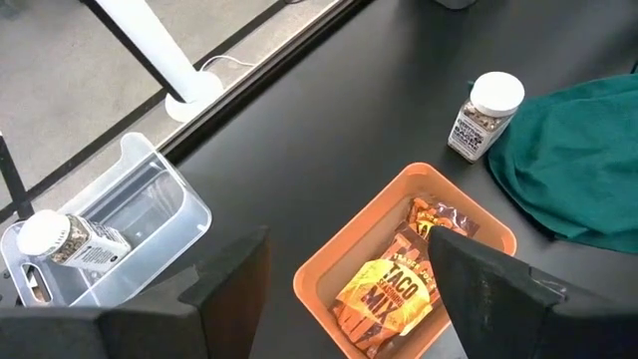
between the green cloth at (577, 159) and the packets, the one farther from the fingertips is the green cloth.
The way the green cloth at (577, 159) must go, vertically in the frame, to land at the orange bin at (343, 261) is down.
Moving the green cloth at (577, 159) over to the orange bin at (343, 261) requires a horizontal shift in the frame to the left.
